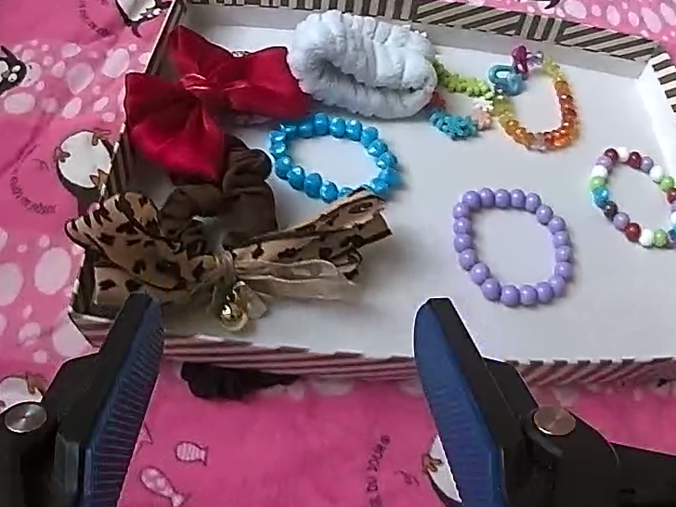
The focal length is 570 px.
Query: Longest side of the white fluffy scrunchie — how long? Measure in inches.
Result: around 3.2 inches
